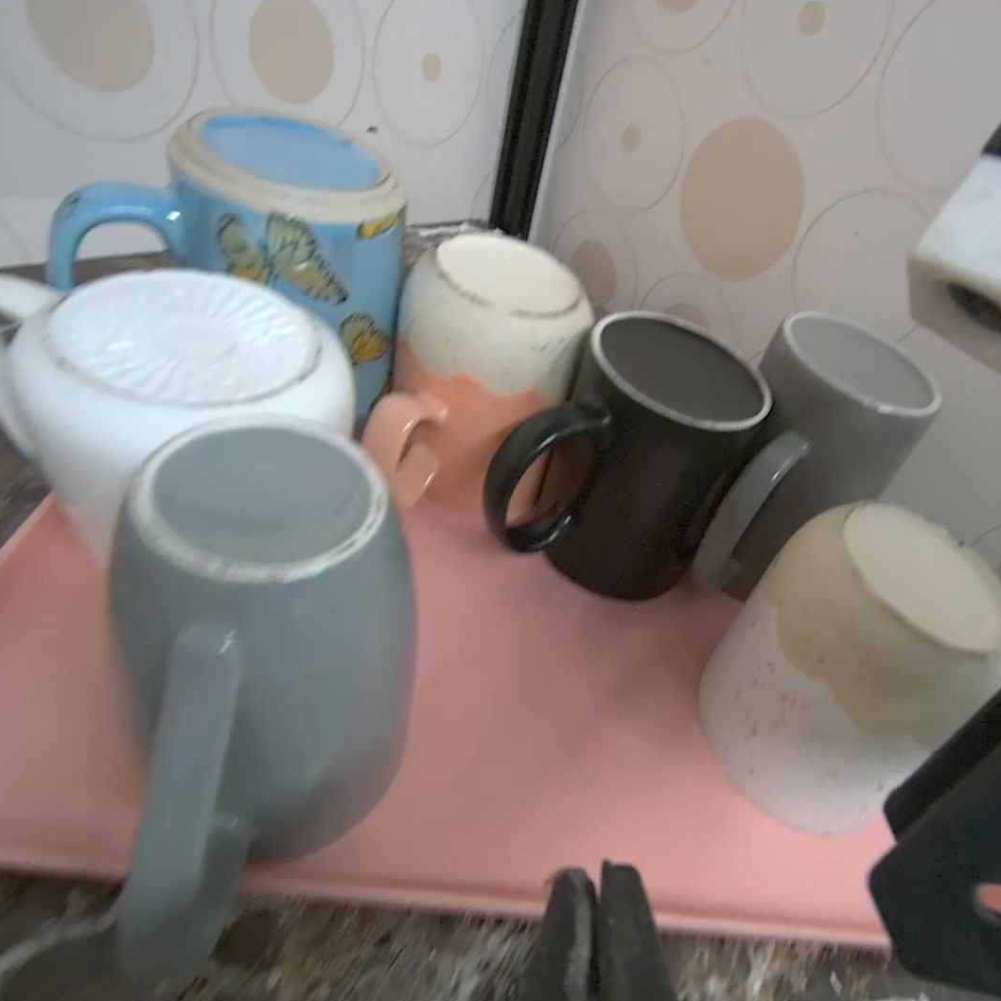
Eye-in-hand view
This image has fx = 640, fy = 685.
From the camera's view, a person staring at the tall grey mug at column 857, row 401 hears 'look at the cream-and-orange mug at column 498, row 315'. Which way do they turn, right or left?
Left
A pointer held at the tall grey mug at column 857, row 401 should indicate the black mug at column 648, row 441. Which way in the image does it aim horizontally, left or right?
Left
